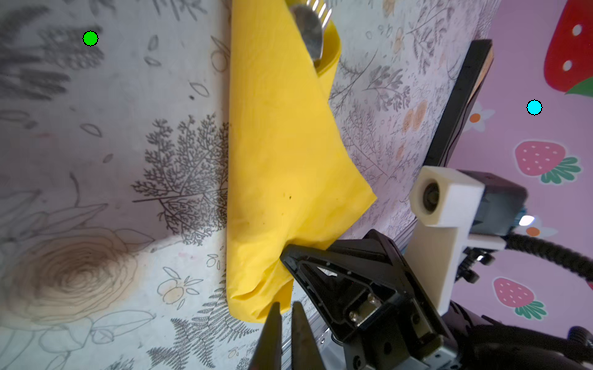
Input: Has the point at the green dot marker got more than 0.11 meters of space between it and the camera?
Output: No.
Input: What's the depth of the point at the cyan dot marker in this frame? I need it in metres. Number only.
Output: 0.402
